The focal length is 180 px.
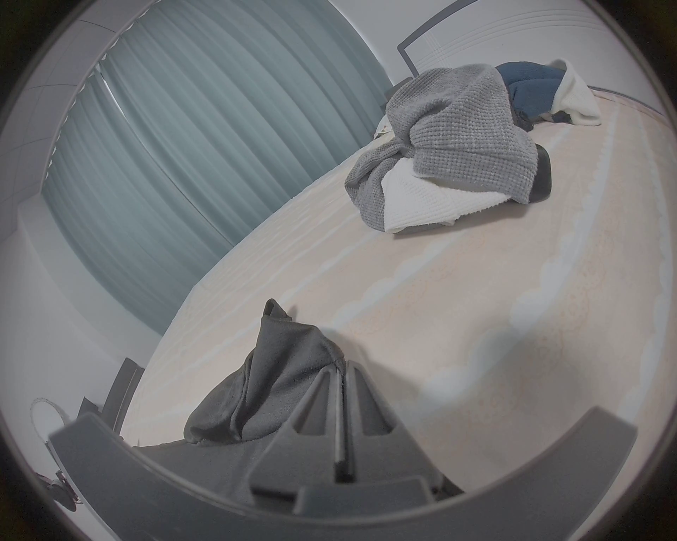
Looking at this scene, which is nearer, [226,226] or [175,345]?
[175,345]

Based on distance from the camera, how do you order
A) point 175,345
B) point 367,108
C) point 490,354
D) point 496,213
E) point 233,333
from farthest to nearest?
1. point 367,108
2. point 175,345
3. point 233,333
4. point 496,213
5. point 490,354

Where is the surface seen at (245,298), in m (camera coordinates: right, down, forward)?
(-0.156, 0.048, 0.286)

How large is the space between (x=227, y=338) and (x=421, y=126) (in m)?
0.318

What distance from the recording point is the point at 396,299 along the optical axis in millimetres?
121

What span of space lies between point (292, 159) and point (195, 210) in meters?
0.833

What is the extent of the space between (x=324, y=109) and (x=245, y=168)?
27.03 inches

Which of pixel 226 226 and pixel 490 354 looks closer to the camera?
pixel 490 354

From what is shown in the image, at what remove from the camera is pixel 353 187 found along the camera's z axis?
0.841ft

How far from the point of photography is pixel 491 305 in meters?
0.079

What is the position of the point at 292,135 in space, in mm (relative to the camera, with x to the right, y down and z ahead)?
(-311, -923, 1059)

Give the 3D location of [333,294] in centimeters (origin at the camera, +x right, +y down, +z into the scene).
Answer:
(-0.4, 2.2, 16.3)

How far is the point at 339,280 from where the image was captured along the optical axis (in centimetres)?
17.2

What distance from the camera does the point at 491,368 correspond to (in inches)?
2.39

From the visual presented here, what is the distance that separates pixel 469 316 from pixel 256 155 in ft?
4.682

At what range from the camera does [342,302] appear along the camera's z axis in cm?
14.9

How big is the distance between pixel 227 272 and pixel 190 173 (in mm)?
1070

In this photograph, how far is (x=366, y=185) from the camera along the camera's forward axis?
0.700 feet

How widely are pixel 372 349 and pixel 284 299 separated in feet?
0.436

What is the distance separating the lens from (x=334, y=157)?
1.207 meters

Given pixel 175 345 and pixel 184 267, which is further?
pixel 184 267

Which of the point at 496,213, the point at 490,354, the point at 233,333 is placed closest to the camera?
the point at 490,354

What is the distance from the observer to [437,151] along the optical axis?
101mm
